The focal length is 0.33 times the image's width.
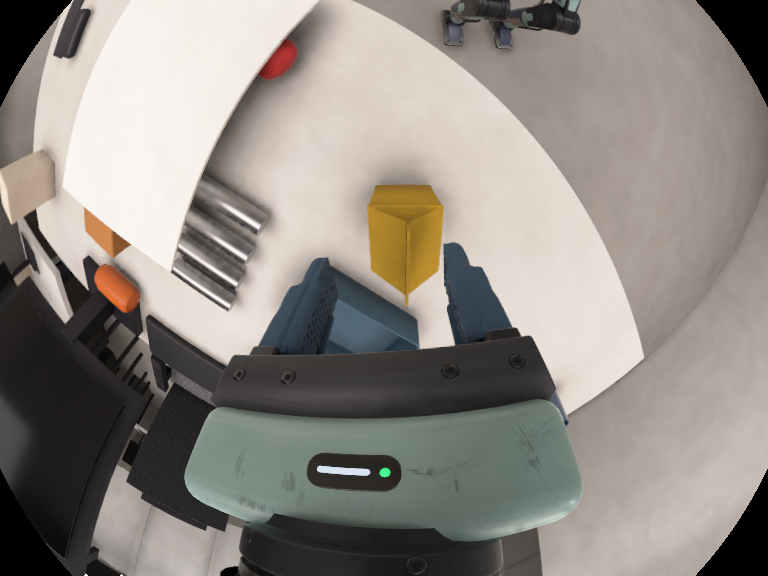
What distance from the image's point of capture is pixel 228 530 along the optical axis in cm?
222.1

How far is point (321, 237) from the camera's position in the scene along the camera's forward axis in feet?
0.958

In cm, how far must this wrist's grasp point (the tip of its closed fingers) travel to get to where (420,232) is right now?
4.1

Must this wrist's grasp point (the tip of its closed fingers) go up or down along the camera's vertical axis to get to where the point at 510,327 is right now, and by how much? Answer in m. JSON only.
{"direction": "down", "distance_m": 0.024}

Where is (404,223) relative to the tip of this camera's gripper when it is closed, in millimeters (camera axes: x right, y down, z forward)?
(11, -31, 7)

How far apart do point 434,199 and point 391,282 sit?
0.079m

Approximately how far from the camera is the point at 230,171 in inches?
9.59

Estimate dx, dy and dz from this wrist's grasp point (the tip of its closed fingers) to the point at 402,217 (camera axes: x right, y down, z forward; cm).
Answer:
(1.1, -4.1, 2.9)

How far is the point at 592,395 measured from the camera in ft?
1.671

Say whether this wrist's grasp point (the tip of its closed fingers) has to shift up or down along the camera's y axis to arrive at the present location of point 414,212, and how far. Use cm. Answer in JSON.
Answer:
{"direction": "up", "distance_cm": 4.6}

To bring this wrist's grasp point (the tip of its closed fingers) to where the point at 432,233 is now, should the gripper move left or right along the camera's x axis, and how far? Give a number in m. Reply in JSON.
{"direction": "right", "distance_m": 0.034}

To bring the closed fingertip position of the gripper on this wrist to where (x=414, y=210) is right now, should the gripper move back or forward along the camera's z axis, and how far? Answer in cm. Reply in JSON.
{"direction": "forward", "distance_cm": 3.2}

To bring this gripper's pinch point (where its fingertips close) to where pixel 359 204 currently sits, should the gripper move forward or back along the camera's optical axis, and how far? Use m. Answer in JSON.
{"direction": "forward", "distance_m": 0.115}

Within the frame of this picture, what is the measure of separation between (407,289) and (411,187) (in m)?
0.124

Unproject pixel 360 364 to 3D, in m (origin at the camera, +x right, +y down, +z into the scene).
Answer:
(-0.006, 0.020, 0.066)

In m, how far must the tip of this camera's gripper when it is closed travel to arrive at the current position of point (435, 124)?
0.171

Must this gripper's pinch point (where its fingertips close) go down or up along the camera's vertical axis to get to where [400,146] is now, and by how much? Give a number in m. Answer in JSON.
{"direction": "up", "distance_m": 0.132}

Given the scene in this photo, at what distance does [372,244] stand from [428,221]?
5.1 cm

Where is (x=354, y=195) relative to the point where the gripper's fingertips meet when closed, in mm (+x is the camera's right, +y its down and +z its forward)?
(-34, -89, 109)

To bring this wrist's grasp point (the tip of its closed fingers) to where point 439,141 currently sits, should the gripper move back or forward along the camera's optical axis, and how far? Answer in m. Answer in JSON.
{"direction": "forward", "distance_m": 0.071}
